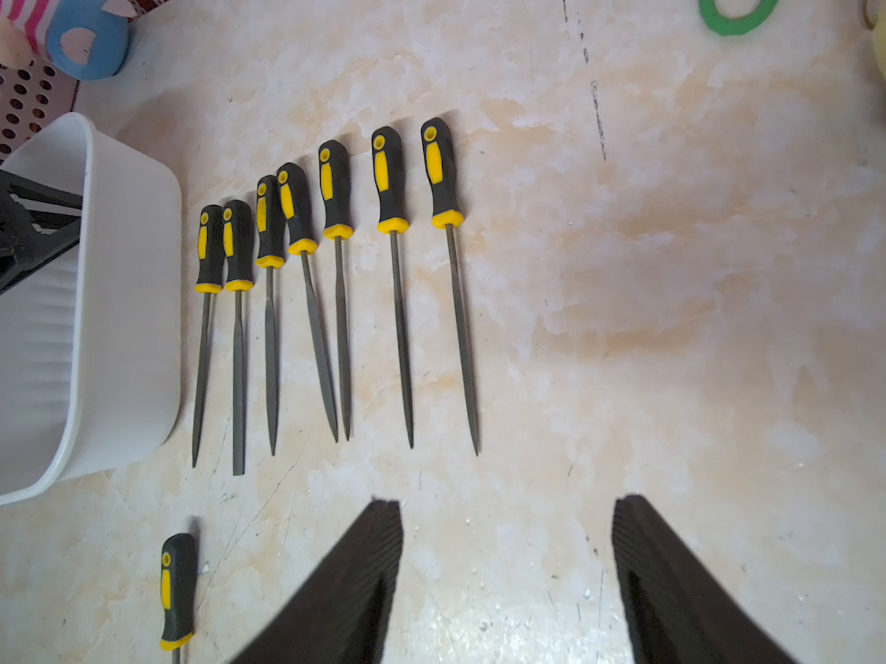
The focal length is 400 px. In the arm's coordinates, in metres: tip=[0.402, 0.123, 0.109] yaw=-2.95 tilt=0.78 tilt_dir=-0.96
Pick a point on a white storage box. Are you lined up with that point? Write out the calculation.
White storage box: at (125, 323)
Spot straight below the gripper: (583, 471)
Gap right in the picture ≈ -0.292 m
Gap up in the picture ≈ 0.075 m
Picture right, in the arm's axes = (cos(yaw), sin(yaw)) = (cos(-2.95), sin(-2.95)) = (-0.982, -0.190)
Picture up, in the arm's axes = (-sin(yaw), cos(yaw)) = (0.190, -0.982)
Move = gap right · picture right + gap up · picture up = -0.292 · (-0.982, -0.190) + 0.075 · (0.190, -0.982) = (0.301, -0.018) m
Target = tip + move = (0.402, 0.123) + (0.301, -0.018) = (0.703, 0.105) m
Length of the move = √(0.301² + (-0.018)²) = 0.302 m
Lined up (within 0.02 m)? 0.302 ≥ 0.02, so no
